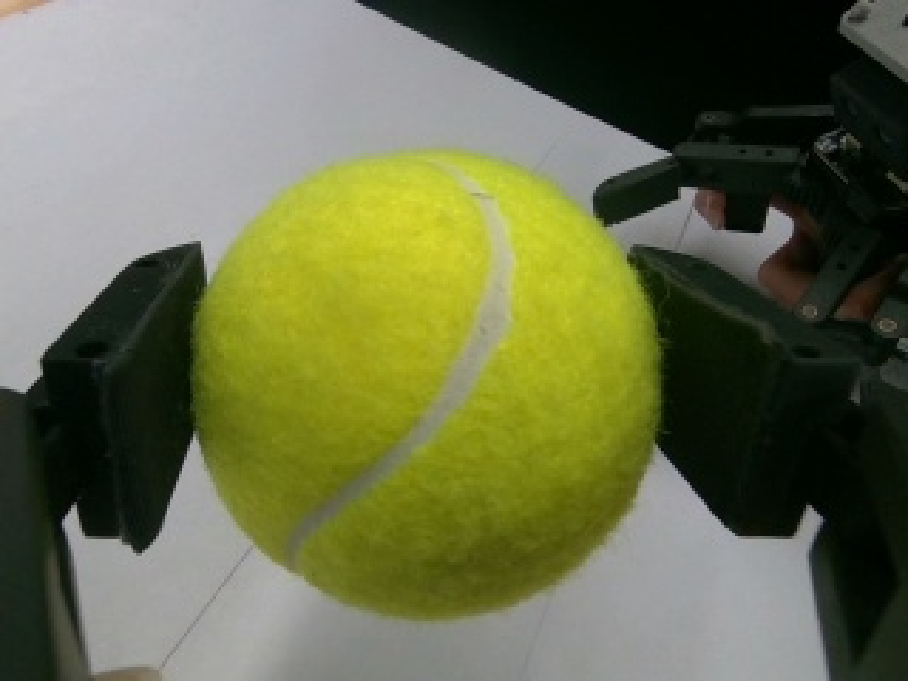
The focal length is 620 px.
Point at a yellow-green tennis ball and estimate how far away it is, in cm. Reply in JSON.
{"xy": [427, 341], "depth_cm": 7.2}
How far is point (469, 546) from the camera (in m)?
0.074
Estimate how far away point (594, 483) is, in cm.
7.6
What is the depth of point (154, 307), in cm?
8.6
